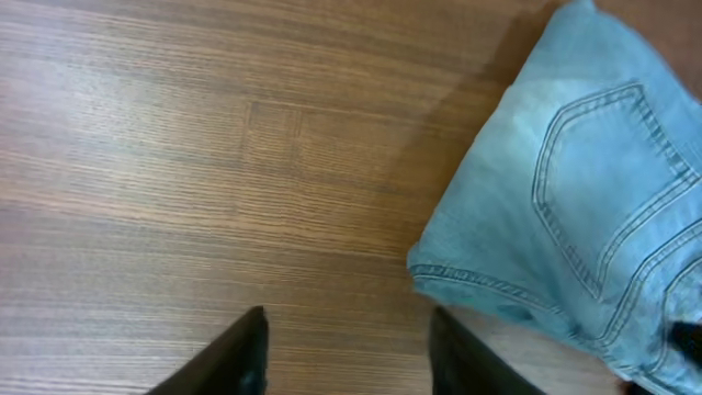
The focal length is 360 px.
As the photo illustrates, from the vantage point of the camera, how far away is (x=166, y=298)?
260 millimetres

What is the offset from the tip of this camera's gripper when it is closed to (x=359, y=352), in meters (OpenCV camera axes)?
(0.007, 0.092, 0.194)

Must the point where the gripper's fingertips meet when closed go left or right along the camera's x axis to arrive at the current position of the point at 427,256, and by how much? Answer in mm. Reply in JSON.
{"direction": "right", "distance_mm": 61}

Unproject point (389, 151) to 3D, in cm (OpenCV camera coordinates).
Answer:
(2.9, -3.6, 27.7)

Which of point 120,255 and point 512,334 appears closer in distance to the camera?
point 120,255

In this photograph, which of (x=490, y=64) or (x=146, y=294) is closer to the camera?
(x=146, y=294)

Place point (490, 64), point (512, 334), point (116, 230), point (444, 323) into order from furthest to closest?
point (512, 334), point (490, 64), point (116, 230), point (444, 323)

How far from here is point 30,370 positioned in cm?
25.0

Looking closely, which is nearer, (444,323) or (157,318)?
(444,323)

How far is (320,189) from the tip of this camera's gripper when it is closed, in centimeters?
18.2

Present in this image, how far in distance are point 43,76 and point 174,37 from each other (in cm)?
8.8

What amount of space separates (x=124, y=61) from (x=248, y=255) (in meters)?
0.158

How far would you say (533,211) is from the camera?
0.289m

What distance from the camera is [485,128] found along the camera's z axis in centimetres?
28.5

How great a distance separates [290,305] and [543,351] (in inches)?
9.11

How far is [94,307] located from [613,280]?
421 millimetres

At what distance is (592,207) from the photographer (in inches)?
11.88

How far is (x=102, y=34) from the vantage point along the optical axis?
237 mm

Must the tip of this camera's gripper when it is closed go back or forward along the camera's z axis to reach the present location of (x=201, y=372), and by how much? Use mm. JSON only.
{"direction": "back", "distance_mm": 33}

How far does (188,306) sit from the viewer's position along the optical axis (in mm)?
263

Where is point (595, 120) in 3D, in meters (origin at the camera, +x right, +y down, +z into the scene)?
(0.199, -0.064, 0.289)

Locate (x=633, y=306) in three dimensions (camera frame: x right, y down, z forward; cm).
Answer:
(25.1, 9.6, 31.4)

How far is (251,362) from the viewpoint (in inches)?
3.18

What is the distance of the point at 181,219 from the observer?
257 millimetres

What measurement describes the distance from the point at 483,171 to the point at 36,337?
34.9cm

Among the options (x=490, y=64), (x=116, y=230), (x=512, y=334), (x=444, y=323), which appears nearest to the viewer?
(x=444, y=323)

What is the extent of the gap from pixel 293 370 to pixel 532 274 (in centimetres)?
21.3
